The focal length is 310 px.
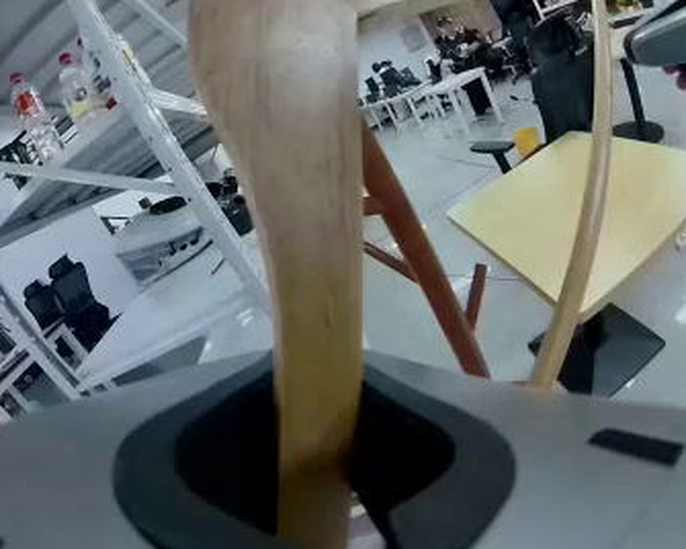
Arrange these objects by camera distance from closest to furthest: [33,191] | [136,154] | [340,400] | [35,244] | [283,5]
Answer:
[283,5] → [340,400] → [33,191] → [136,154] → [35,244]

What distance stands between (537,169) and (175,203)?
1.343 meters

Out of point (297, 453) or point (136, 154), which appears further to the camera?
point (136, 154)

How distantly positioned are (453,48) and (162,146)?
17.797 feet

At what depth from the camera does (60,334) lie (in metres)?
1.634

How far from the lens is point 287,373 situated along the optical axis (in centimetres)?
8.8

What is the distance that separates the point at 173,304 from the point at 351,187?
81.9cm

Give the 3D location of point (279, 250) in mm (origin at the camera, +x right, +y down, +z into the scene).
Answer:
(-17, -6, 80)

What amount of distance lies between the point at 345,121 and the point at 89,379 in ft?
2.911

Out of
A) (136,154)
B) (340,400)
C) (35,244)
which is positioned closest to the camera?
(340,400)

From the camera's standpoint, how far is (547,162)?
0.940 meters

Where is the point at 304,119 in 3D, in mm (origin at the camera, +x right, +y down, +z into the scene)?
(-10, -39, 72)

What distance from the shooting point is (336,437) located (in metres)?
0.095

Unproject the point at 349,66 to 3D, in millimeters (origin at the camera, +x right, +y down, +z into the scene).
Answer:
(3, -55, 71)

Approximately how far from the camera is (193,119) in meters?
0.715

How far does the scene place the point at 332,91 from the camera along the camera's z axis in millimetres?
72

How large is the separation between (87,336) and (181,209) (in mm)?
2853

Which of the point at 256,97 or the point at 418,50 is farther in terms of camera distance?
the point at 418,50

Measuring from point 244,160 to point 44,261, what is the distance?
202.23 inches

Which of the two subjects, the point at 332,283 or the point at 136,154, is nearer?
the point at 332,283

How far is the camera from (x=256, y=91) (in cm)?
6.8

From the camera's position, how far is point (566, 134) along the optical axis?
100.8 centimetres

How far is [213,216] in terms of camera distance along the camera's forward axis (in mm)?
484
